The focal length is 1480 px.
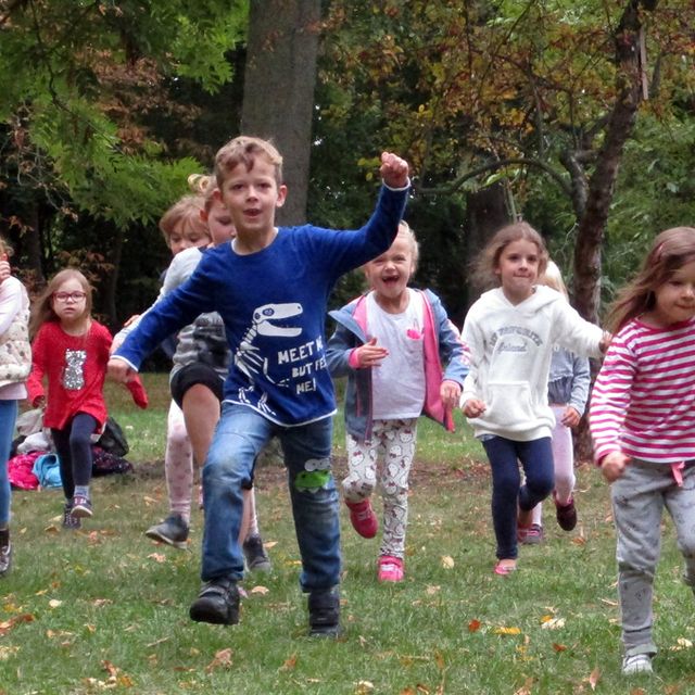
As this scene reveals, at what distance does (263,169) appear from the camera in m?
5.80

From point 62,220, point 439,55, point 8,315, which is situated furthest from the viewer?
point 62,220

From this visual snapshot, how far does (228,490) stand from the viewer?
5477 millimetres

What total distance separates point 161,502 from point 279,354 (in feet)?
24.5

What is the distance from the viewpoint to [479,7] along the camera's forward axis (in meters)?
16.1

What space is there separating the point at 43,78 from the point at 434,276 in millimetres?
31500

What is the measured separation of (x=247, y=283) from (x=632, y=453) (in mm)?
1595

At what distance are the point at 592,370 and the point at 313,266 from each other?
1083 cm

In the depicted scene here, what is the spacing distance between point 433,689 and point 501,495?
117 inches

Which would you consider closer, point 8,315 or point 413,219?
point 8,315

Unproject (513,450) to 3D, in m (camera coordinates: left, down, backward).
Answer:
(-0.92, 0.57, -8.21)

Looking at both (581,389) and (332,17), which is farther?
(332,17)

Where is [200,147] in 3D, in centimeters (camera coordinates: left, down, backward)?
(296, -403, -2984)

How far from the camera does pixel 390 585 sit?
770cm

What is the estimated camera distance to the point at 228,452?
217 inches

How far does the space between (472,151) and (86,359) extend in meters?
9.24

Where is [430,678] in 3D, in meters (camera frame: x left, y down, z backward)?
(-0.30, 1.19, -5.34)

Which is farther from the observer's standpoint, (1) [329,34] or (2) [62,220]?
(2) [62,220]

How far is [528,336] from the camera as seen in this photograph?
8.16 metres

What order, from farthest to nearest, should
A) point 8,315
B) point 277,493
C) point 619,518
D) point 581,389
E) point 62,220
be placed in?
point 62,220
point 277,493
point 581,389
point 8,315
point 619,518

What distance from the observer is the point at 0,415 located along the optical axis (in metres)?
7.91

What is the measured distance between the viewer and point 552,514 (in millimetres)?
11680

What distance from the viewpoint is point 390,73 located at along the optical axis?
16656 mm
